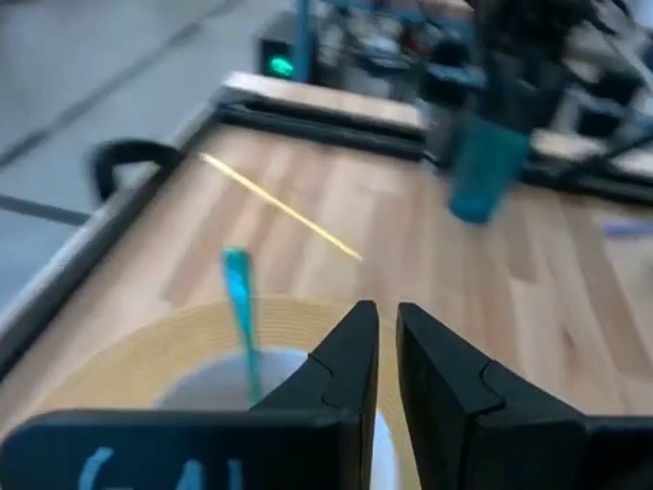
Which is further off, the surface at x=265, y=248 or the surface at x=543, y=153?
the surface at x=543, y=153
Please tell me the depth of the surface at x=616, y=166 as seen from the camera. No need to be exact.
65 centimeters
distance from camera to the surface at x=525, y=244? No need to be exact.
52 centimeters
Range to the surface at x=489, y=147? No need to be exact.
46 centimeters
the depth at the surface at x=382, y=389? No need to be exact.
36 centimeters
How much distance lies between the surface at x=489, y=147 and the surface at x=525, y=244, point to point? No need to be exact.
14 centimeters
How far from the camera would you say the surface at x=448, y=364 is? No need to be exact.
7 centimeters
